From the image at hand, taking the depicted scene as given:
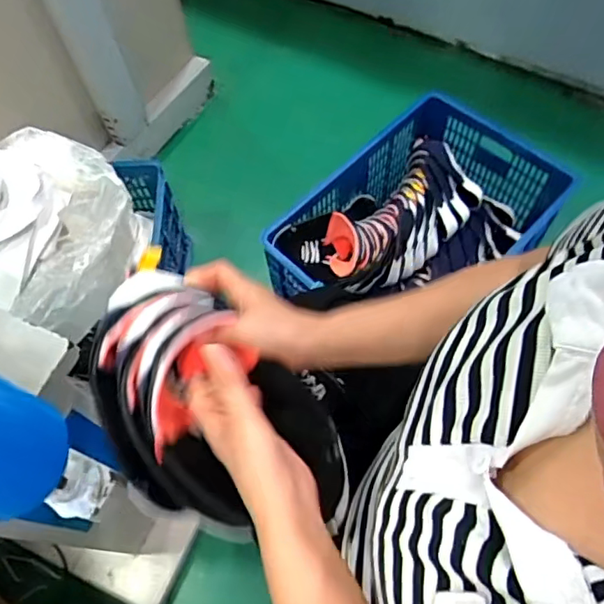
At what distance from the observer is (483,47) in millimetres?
1778

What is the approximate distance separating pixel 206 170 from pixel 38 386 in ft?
4.939

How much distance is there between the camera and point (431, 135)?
54.42 inches

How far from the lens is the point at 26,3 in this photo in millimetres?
1185

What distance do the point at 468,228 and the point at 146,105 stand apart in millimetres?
969

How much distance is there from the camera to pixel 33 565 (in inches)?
45.75

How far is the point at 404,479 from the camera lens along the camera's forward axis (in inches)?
12.39

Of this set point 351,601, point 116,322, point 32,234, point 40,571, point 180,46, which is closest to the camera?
point 351,601

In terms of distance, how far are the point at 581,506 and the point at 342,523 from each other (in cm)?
29.1

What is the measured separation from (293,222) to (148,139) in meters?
0.680

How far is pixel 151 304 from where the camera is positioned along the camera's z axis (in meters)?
0.498

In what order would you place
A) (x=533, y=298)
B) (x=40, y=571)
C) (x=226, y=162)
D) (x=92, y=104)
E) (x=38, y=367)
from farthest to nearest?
1. (x=226, y=162)
2. (x=92, y=104)
3. (x=40, y=571)
4. (x=38, y=367)
5. (x=533, y=298)

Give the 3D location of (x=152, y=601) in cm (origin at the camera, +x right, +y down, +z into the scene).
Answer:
(-30.1, 60.3, 110.8)

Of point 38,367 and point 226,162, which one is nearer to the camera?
point 38,367

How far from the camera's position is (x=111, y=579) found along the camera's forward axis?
1.109 metres

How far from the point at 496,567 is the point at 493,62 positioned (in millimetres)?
1875

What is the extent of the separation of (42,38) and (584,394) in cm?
139.4

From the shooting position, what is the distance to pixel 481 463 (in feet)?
0.880

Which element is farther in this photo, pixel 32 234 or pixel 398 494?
pixel 32 234

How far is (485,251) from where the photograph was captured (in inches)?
52.94

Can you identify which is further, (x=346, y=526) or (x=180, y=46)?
(x=180, y=46)

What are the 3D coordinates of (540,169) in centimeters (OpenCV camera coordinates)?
(54.0, -29.9, 124.3)

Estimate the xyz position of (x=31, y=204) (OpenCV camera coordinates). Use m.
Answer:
(-0.511, -0.184, 1.041)
